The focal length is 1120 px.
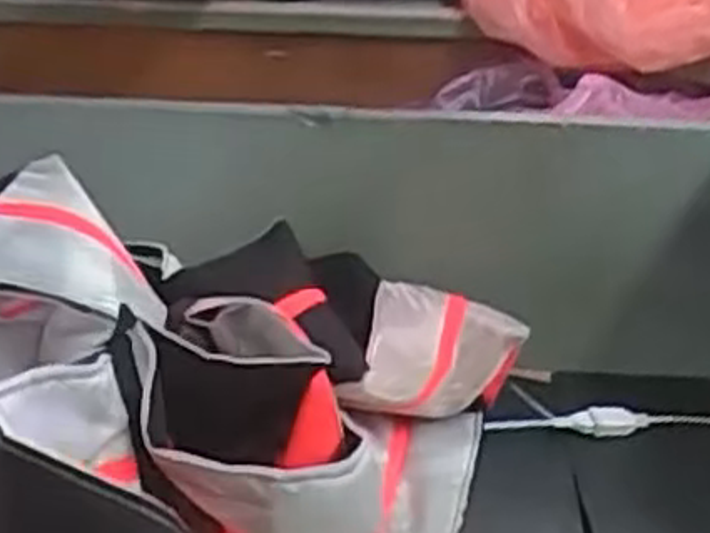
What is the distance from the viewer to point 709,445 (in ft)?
3.114

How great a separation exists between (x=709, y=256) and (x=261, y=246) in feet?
1.410

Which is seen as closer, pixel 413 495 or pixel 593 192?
pixel 413 495

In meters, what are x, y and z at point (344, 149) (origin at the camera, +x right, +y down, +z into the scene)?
(-0.008, -0.095, 0.915)

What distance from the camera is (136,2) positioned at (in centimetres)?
123.0

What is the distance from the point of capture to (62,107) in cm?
91.2

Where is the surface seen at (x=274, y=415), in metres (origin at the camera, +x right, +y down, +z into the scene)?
(-0.049, 0.090, 0.681)

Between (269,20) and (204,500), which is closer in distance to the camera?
(204,500)

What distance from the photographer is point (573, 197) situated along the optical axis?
98.2cm

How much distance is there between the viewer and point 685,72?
1.225m

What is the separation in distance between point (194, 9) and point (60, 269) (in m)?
0.605

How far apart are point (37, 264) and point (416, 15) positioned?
66.1 cm

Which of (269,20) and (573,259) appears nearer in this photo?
(573,259)

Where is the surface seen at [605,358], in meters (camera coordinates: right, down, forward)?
(0.227, 0.083, 1.037)

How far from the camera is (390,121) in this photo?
36.99 inches

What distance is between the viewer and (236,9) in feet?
3.970

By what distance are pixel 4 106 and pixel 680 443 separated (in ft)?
2.049

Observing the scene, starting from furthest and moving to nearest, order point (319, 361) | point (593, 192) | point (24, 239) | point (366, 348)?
point (593, 192) > point (366, 348) > point (24, 239) > point (319, 361)

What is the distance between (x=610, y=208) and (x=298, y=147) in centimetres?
28.1

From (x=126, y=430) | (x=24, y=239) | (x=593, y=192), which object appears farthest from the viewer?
(x=593, y=192)

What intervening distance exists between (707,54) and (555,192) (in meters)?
0.364

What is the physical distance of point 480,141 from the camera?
95.0cm

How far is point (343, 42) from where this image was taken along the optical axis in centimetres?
124.7
